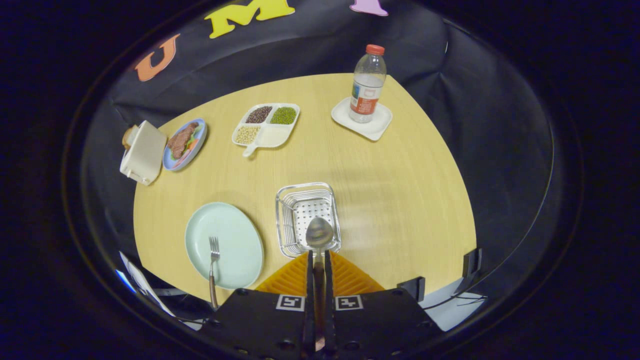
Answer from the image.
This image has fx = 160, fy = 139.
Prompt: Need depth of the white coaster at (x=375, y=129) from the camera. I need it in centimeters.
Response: 33.9

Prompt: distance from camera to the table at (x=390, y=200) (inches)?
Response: 11.0

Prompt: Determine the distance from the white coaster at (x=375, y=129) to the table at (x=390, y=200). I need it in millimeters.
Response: 189

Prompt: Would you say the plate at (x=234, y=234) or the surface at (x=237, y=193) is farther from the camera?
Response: surface at (x=237, y=193)

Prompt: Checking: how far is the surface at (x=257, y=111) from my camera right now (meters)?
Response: 0.374

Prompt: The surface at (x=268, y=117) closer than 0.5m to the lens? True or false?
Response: True.

